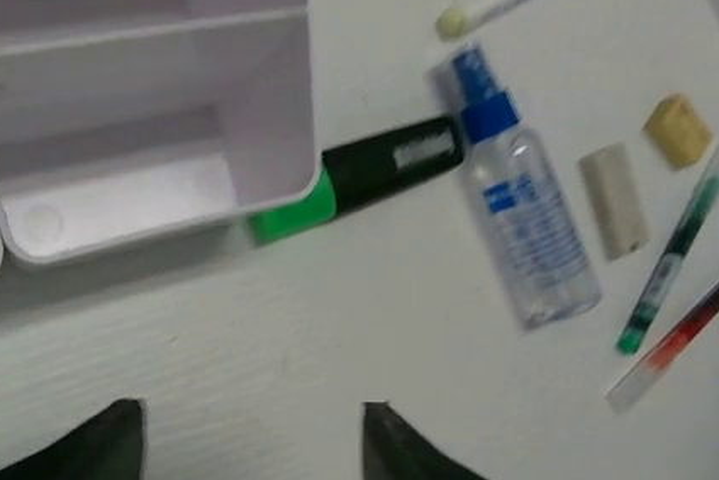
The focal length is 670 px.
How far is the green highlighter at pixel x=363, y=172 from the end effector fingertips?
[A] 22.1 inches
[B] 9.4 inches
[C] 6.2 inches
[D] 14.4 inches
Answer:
C
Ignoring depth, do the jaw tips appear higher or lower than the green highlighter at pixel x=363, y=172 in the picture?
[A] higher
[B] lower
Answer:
B
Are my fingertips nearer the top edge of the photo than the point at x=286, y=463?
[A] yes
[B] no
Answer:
A
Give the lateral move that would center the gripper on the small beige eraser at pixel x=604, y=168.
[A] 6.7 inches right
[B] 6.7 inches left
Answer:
A
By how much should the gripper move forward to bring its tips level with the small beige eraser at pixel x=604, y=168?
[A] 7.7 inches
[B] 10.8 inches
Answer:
A
